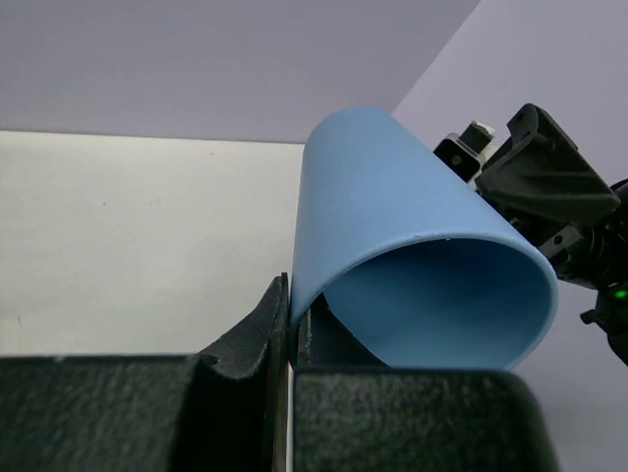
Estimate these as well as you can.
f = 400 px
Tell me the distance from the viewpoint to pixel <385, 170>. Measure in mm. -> 134 millimetres
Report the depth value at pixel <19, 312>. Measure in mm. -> 489 millimetres
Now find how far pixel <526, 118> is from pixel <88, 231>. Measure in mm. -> 582 millimetres
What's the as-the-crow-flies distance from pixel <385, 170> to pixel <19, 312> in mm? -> 542 millimetres
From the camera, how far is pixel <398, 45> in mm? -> 783 millimetres
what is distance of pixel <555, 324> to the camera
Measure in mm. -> 713 millimetres
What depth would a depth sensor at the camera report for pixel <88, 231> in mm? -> 585 millimetres
